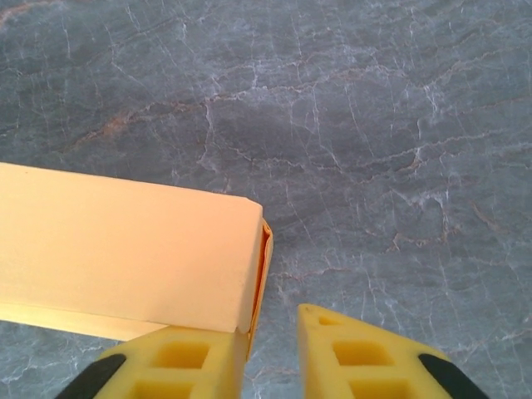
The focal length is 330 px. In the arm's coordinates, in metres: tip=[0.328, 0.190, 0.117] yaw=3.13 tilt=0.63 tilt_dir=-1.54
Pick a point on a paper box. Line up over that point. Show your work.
Paper box: at (110, 258)
Spot straight below the gripper: (275, 285)
Offset right in the picture ≈ -0.042 m
Offset up in the picture ≈ 0.018 m
Picture right, in the arm's axes = (cos(yaw), sin(yaw)) = (cos(3.13), sin(3.13)) = (-1.000, 0.012)
Picture up, in the arm's axes = (-sin(yaw), cos(yaw)) = (-0.012, -1.000)
Move = offset right × picture right + offset up × picture up = -0.042 × (-1.000, 0.012) + 0.018 × (-0.012, -1.000) = (0.042, -0.019) m
New position = tip + move = (0.328, 0.190) + (0.042, -0.019) = (0.370, 0.171) m
Distance to move = √(0.042² + (-0.019)²) = 0.046 m
Lined up before the move (within 0.02 m)? 0.046 ≥ 0.02, so no
